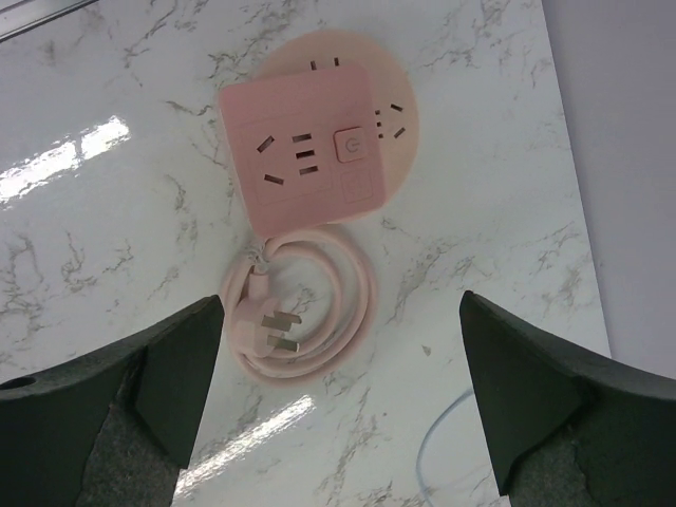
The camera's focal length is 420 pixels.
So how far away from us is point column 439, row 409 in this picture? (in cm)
35 cm
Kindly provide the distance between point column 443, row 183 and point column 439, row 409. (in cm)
19 cm
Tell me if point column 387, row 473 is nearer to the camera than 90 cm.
yes
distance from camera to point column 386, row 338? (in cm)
31 cm
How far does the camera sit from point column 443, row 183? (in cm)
29 cm
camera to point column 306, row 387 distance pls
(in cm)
30 cm
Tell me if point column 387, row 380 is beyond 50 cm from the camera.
no
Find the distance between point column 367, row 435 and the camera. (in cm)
33 cm
